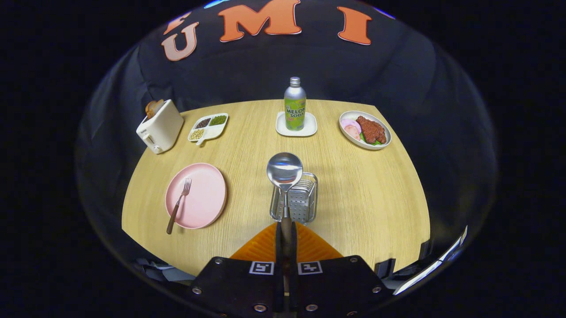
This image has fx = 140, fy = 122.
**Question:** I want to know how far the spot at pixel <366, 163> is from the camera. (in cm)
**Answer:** Close to 37.1 cm.

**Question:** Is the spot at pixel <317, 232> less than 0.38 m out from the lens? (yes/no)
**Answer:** yes

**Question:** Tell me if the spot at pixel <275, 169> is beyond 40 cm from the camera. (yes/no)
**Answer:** no

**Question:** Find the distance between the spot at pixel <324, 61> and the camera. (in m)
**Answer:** It's roughly 0.451 m from the lens.

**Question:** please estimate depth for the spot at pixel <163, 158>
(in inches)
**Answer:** Close to 17.1 in.

